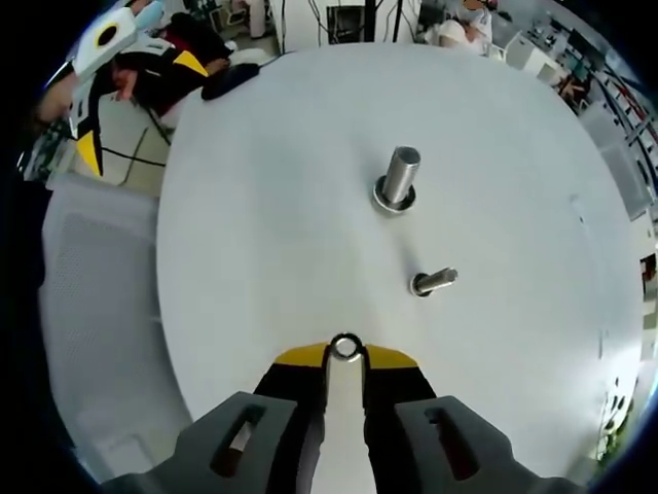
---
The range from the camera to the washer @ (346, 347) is 4.8 inches.
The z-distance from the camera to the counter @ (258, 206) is 7.5 inches.
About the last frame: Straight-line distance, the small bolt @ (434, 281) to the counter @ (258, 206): 6.3 inches.
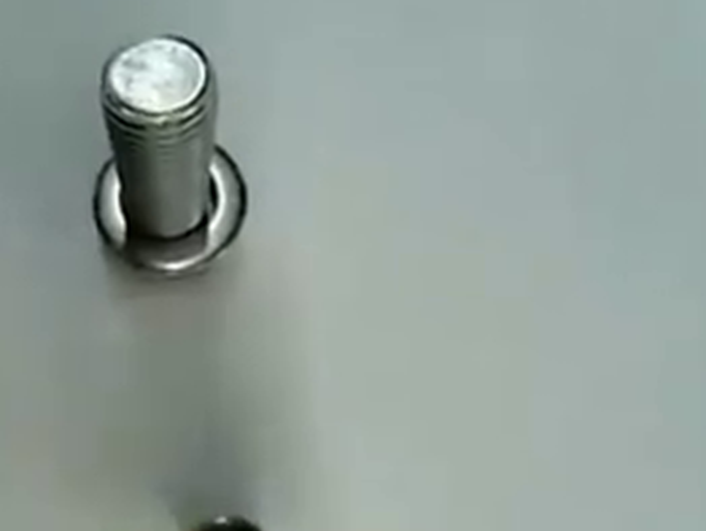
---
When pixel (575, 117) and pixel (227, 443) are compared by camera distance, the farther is pixel (575, 117).
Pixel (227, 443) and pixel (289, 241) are 2.1 inches apart.
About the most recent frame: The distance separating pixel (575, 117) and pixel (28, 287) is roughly 7.5 inches.
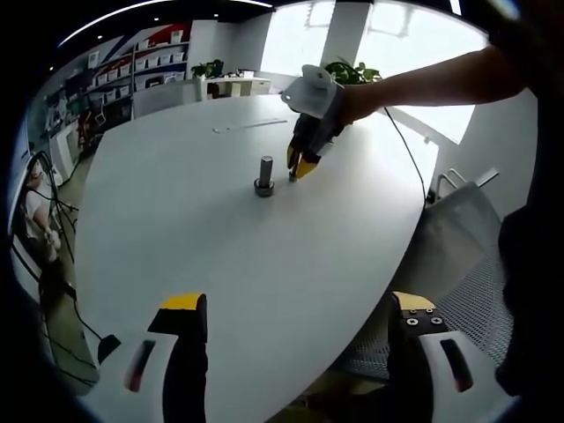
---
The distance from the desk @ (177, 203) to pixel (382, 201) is 15.8 inches.
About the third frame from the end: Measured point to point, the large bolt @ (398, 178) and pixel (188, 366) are 9.6 inches apart.
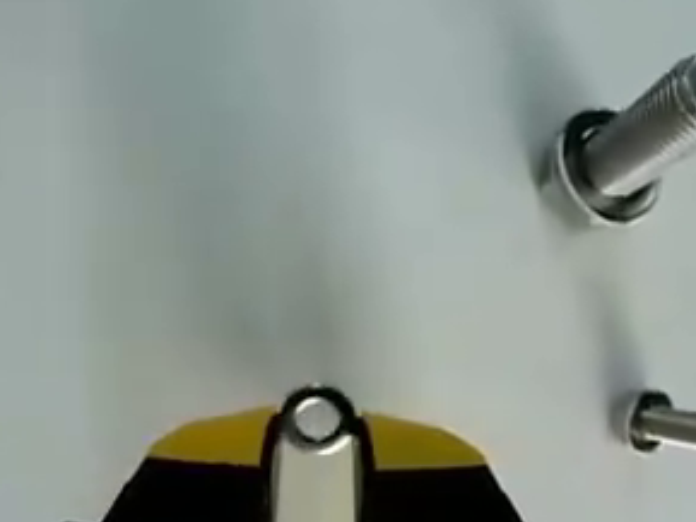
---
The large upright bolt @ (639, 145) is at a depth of 4.1 inches.
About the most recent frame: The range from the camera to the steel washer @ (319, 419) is 5.1 inches.
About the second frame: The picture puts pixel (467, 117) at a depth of 7.2 inches.
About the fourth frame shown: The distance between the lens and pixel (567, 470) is 5.3 inches.
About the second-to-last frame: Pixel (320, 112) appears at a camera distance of 9.0 inches.
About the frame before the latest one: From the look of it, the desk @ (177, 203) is 10.6 inches from the camera.
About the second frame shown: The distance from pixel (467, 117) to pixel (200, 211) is 4.0 inches.
